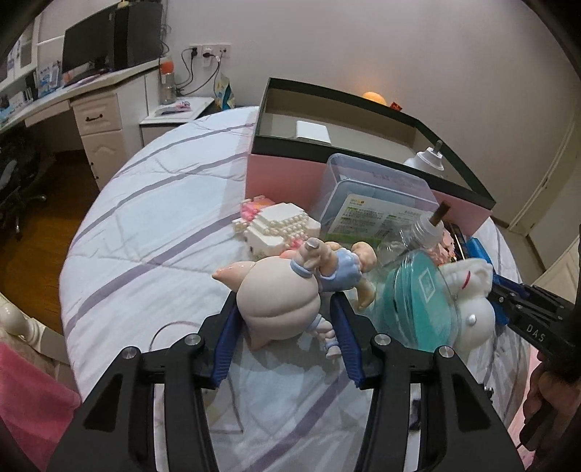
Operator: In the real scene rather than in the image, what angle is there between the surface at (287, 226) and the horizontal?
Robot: 8°
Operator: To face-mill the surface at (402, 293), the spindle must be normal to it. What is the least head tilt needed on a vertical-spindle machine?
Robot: 34°
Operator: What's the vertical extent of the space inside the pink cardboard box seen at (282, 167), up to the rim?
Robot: 5 centimetres
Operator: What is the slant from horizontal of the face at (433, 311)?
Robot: 14°
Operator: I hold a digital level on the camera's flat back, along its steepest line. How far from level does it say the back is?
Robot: 42°
